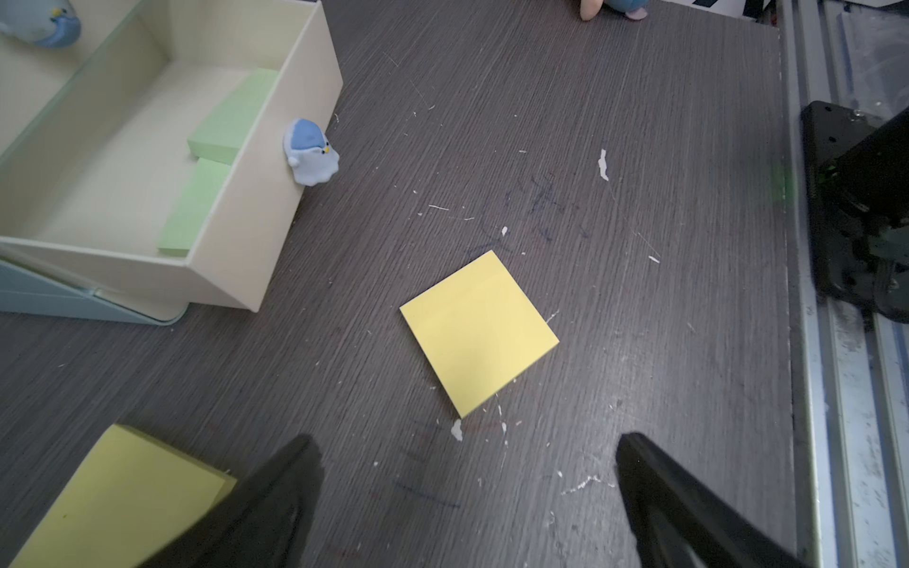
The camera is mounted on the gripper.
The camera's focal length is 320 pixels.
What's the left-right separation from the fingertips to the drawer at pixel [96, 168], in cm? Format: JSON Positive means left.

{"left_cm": 23.4}

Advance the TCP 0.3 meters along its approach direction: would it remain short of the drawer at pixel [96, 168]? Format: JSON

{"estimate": false}

